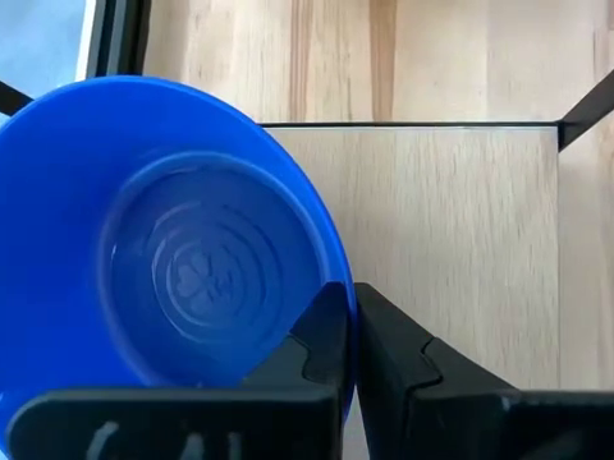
Question: closest to cam between the surface at <479, 45> and the surface at <348, 153>?
Answer: the surface at <348, 153>

Question: does the surface at <454, 90> exceed 0.3 metres in distance from the camera
Answer: no

Question: Who's closer to the camera, the surface at <360, 72> or the surface at <468, 196>?
Answer: the surface at <468, 196>

Question: Range to the surface at <388, 202>? A rough figure will do.
Answer: 0.15 metres

Question: How far back from the lens is the surface at <239, 285>? A rough figure will do.
Answer: 0.14 metres

Question: Roughly how far is the surface at <454, 90> from the surface at <468, 196> in the actual scene? A rough figure will do.
Answer: 0.07 metres

